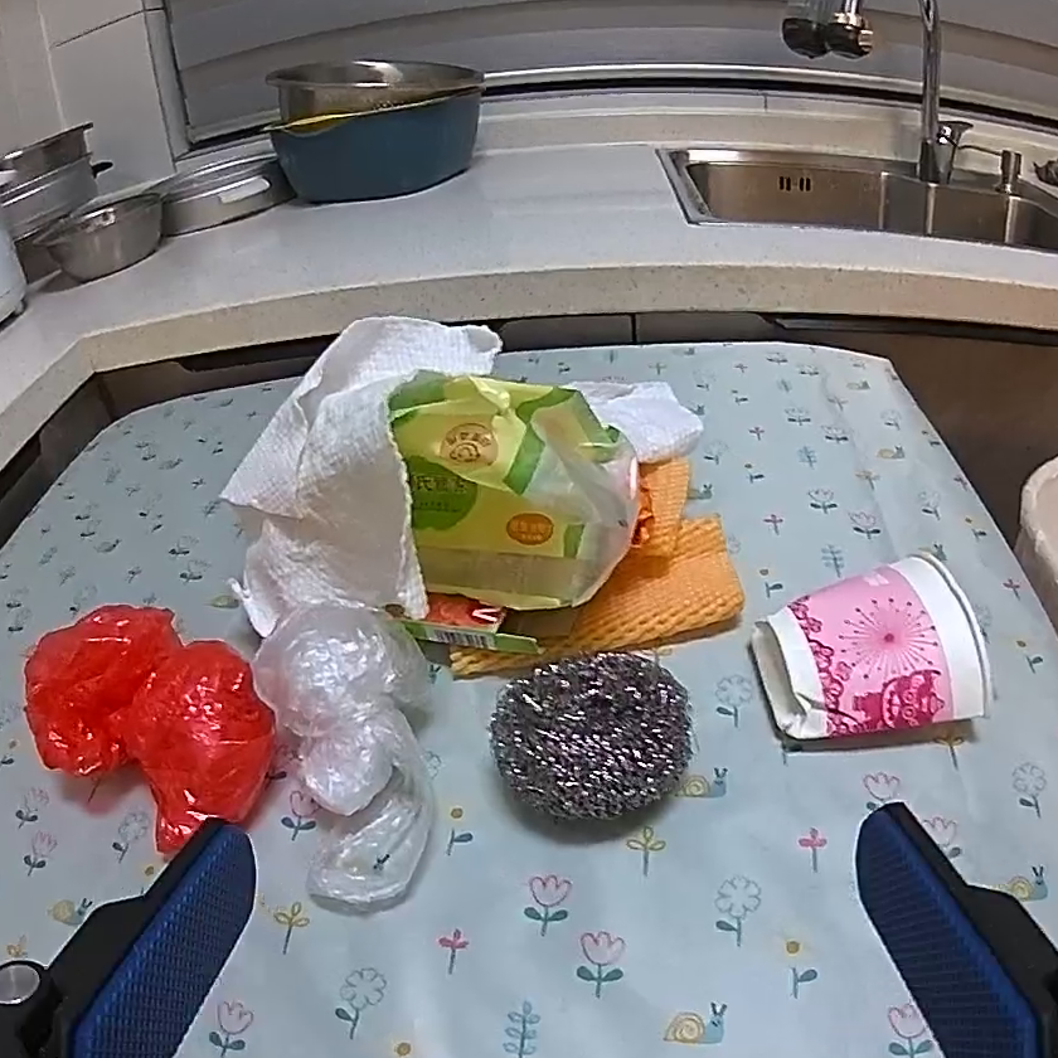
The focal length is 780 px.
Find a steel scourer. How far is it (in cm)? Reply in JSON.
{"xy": [592, 737], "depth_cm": 26.8}
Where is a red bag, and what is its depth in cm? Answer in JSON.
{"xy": [145, 714], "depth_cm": 28.9}
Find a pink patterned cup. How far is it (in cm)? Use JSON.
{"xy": [882, 664], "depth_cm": 29.0}
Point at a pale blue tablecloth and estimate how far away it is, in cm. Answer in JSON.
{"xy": [548, 1035], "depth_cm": 22.6}
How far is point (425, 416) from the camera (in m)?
0.279
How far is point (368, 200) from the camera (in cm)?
83.2
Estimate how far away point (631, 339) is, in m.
0.616
